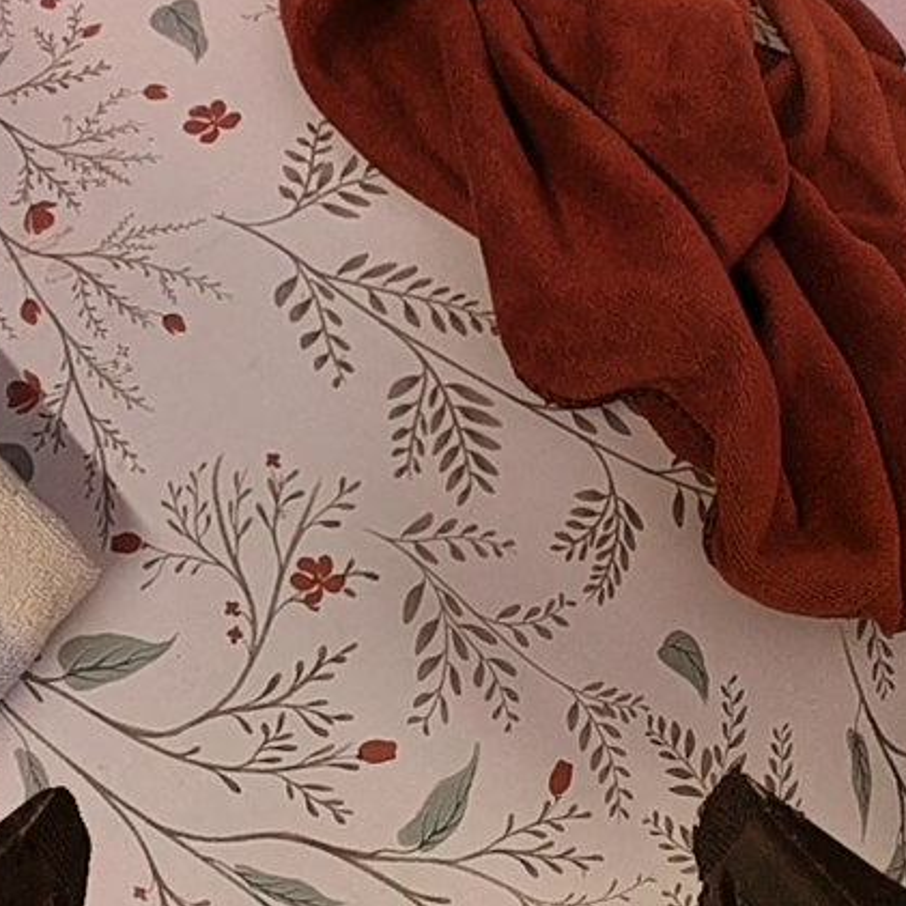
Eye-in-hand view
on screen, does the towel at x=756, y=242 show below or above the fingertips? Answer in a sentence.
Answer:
The towel at x=756, y=242 appears above the fingertips in the picture.
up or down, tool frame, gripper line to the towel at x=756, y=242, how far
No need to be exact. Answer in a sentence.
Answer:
You need 64 millimetres up.
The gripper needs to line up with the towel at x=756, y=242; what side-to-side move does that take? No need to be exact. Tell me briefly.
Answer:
Close to 107 millimetres right.
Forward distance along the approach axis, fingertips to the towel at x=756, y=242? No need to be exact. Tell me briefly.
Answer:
134 millimetres from the fingertips.
